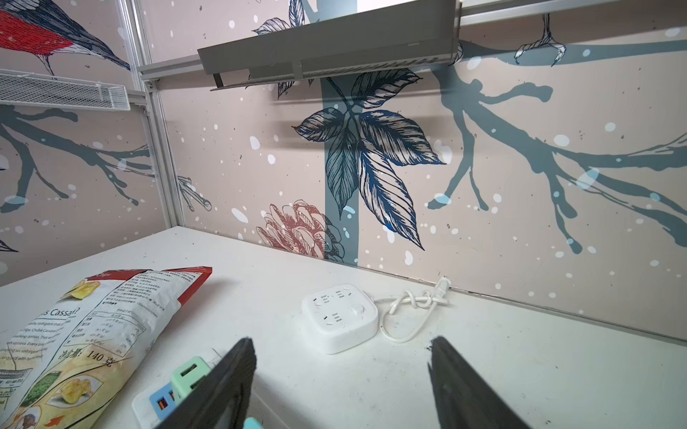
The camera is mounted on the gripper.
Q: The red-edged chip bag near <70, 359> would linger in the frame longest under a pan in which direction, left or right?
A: left
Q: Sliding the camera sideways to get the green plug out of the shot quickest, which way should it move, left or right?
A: right
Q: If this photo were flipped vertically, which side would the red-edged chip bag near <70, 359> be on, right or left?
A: left
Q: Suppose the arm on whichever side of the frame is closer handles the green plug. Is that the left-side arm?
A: yes
